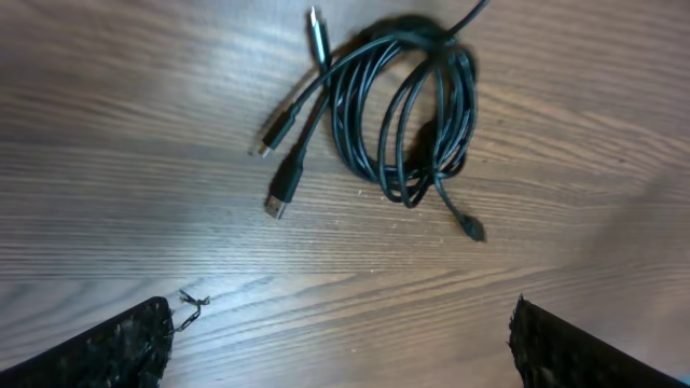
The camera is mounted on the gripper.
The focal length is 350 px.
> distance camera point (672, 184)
Approximately 16.4 in.
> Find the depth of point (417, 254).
Approximately 12.0 in.
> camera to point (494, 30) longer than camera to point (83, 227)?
Yes.
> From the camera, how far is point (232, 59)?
Approximately 7.7 in.
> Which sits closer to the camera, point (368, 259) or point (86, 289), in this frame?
Point (86, 289).
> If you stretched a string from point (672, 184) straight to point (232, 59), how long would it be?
Approximately 20.1 in.
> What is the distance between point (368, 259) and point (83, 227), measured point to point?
Approximately 7.6 in.
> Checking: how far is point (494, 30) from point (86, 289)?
Approximately 12.7 in.
